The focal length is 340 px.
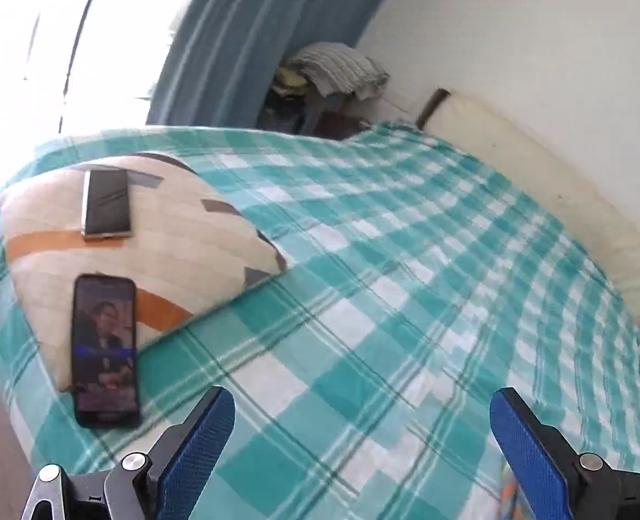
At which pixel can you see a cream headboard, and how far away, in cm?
(546, 190), 141.9 cm

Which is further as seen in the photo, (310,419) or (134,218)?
(134,218)

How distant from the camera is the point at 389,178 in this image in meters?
1.388

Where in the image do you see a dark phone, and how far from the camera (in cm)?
(107, 204), 44.8 cm

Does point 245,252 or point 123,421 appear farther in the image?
point 245,252

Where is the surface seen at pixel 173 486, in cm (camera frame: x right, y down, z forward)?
(-3.8, 5.3, 6.3)

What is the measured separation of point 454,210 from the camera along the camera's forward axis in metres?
1.353

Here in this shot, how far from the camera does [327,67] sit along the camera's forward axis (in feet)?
6.233

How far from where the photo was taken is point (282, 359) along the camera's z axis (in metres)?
0.440

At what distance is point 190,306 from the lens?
407 mm

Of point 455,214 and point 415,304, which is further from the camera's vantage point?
point 455,214

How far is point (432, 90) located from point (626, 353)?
6.053 feet

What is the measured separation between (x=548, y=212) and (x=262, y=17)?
1.746 m

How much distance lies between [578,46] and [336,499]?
226.8 cm

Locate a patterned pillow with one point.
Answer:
[145, 240]

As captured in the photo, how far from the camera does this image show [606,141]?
4.075 feet

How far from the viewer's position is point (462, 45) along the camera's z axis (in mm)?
1666

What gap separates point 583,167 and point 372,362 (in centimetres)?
172.2

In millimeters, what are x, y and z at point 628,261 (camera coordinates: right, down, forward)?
(1556, -48, 1195)

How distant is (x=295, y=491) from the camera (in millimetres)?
295
